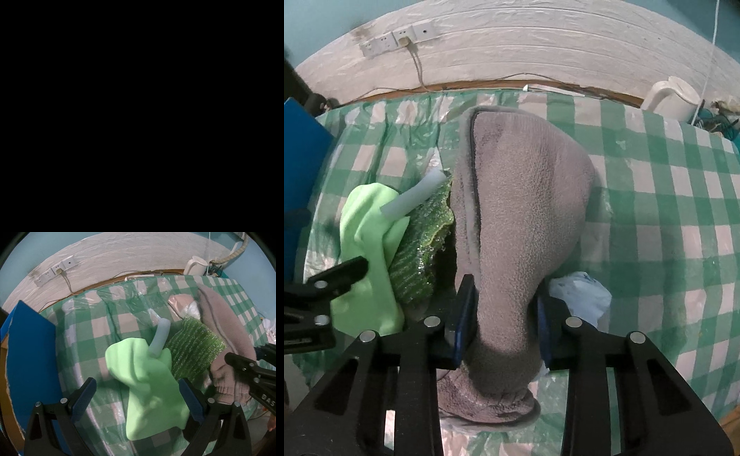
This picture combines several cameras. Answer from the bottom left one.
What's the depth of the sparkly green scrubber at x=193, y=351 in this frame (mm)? Around 143mm.
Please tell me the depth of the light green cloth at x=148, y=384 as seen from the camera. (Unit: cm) Around 14.0cm.
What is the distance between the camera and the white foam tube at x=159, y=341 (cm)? Around 16.0cm.
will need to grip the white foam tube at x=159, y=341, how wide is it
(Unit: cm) Around 2.0cm.
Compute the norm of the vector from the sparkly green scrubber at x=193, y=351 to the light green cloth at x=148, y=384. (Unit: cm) Around 8.2cm.
